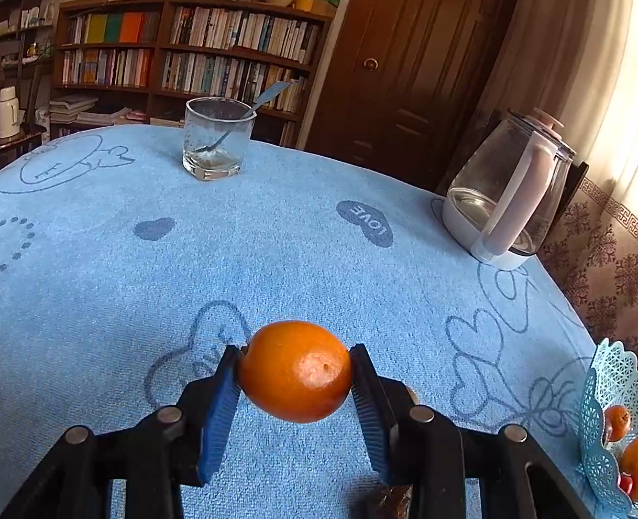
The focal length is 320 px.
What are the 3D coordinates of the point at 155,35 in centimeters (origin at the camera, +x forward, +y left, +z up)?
(121.6, 81.5, 117.6)

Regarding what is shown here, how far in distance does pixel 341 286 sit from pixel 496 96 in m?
1.521

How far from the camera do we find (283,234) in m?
0.281

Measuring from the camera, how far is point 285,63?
131.4 cm

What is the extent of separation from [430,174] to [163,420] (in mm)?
1922

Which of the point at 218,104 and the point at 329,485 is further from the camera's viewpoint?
the point at 218,104

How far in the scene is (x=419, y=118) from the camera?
160.9 centimetres

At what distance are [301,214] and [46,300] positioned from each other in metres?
0.239

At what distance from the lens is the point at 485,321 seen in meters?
0.273

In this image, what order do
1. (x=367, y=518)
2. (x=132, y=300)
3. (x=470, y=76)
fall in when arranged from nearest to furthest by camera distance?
(x=367, y=518) → (x=132, y=300) → (x=470, y=76)

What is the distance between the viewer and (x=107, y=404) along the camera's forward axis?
4.91 inches

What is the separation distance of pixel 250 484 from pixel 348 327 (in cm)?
12.6

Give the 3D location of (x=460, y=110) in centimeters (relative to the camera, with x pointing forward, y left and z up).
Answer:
(154.9, -80.5, 83.5)

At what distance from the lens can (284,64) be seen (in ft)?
4.319

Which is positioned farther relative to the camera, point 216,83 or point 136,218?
point 216,83

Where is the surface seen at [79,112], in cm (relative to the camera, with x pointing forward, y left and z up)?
(139.2, 141.5, 90.6)

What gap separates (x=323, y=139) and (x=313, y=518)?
1778mm

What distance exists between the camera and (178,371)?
155 millimetres

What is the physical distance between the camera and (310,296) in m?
0.231

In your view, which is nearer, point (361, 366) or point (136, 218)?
point (361, 366)

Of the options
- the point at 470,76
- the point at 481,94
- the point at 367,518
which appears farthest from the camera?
the point at 470,76

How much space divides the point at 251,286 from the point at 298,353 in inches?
5.05

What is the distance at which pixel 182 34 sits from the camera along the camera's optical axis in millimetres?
1239
